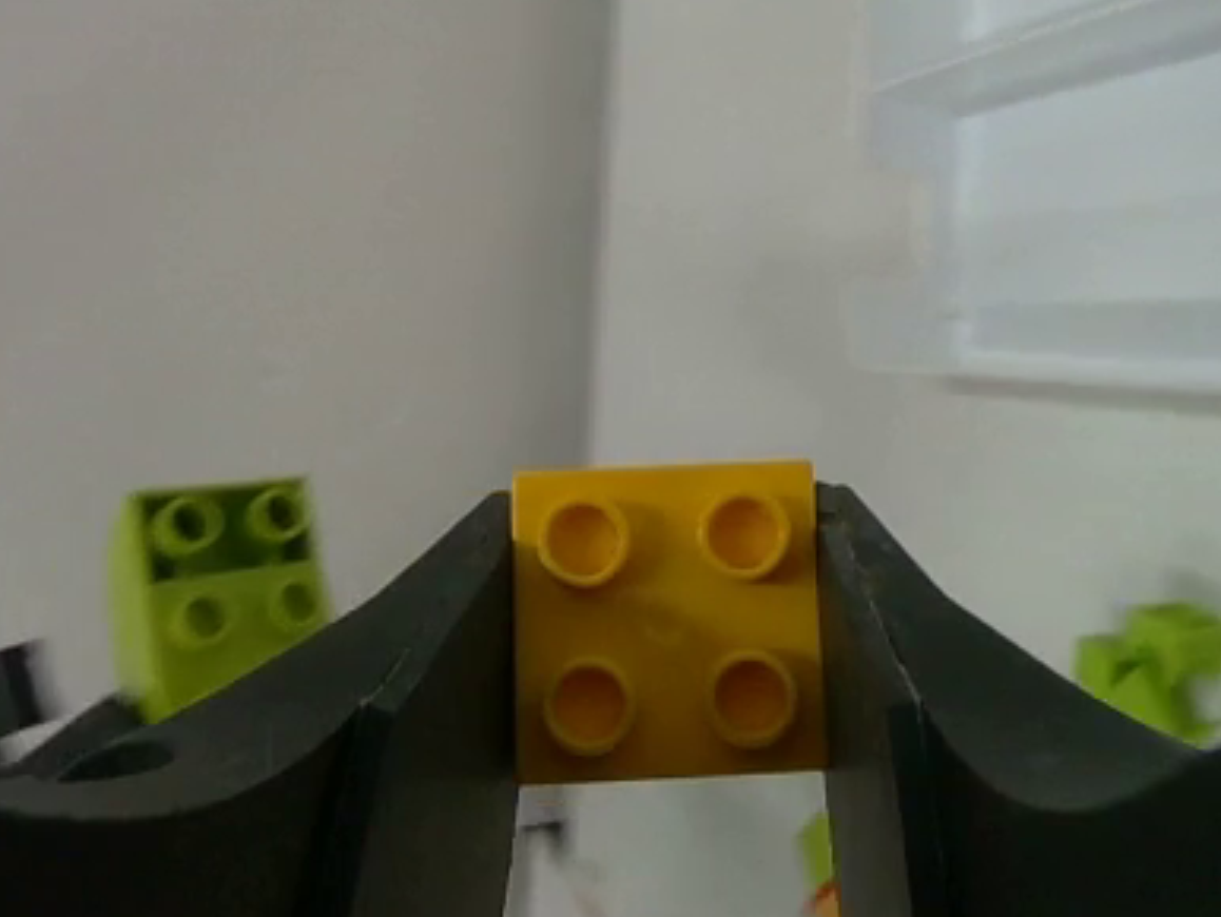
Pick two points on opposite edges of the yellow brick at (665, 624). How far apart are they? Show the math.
Real size ≈ 3.1 cm
Edges: (659, 470), (672, 776)
Size in pixels = sqrt((672 - 659)^2 + (776 - 470)^2) = 306 px
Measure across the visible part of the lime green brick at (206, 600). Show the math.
Real size ≈ 3.8 cm
Edges: (111, 609), (325, 589)
Size in pixels = sqrt((325 - 111)^2 + (609 - 589)^2) = 215 px
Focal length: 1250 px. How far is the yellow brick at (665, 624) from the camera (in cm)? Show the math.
Distance from the camera = focal length * real size / size in pixels = 1250 * 3.1 / 306 = 12.7 cm
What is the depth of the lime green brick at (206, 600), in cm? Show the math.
Distance from the camera = focal length * real size / size in pixels = 1250 * 3.8 / 215 = 22.1 cm
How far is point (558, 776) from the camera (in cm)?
12.3
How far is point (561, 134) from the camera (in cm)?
74.4
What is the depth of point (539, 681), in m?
0.12
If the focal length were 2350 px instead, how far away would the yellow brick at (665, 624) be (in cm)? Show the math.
Distance from the camera = focal length * real size / size in pixels = 2350 * 3.1 / 306 = 23.8 cm
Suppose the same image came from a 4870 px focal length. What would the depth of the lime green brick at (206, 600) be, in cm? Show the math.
Distance from the camera = focal length * real size / size in pixels = 4870 * 3.8 / 215 = 86.1 cm
